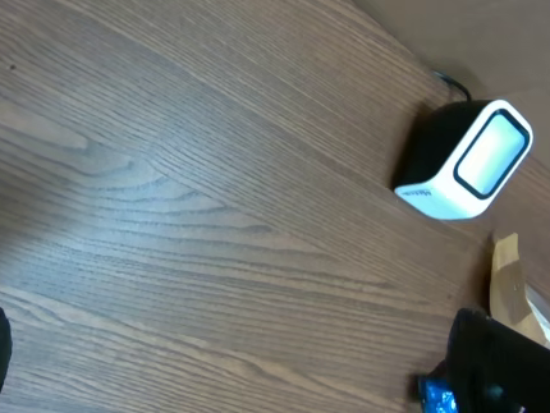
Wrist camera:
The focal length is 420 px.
[INFO] the white barcode scanner near x=472, y=138 grip opening (inches): 4.2
